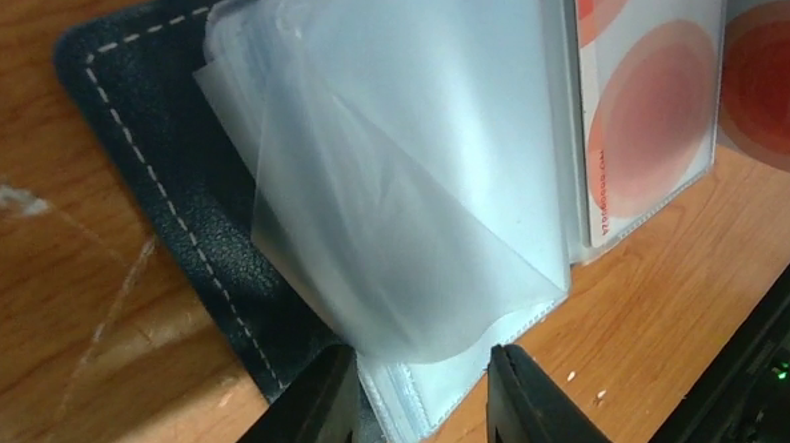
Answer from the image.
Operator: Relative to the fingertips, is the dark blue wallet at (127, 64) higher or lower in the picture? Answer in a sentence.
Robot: The dark blue wallet at (127, 64) is higher in the picture.
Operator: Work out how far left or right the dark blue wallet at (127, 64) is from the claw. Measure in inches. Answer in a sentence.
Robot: The arm's lateral step to align the jaws with the dark blue wallet at (127, 64) is 1.5in to the left.
